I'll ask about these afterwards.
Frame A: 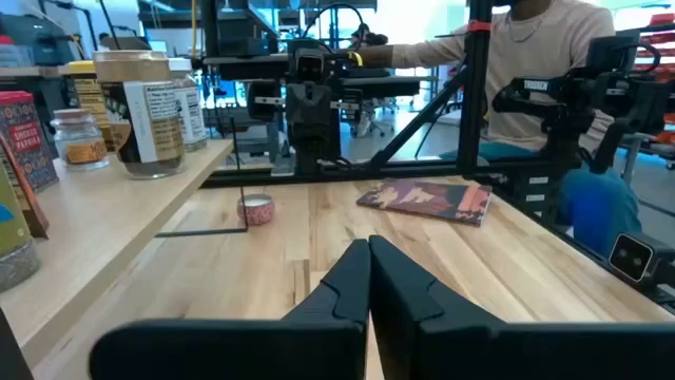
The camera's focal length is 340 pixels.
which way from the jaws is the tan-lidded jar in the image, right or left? left
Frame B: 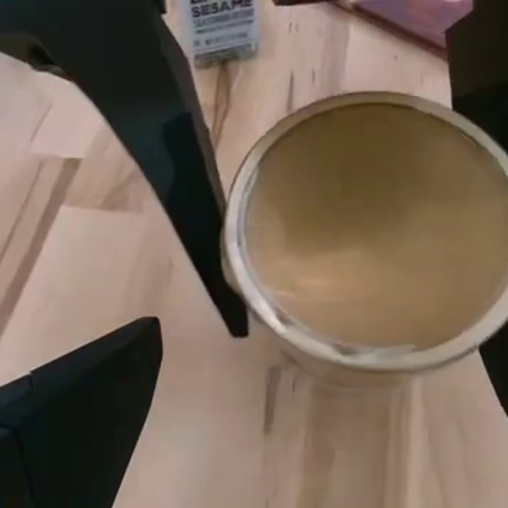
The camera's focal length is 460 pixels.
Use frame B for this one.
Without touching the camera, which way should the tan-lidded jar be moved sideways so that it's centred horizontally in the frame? left
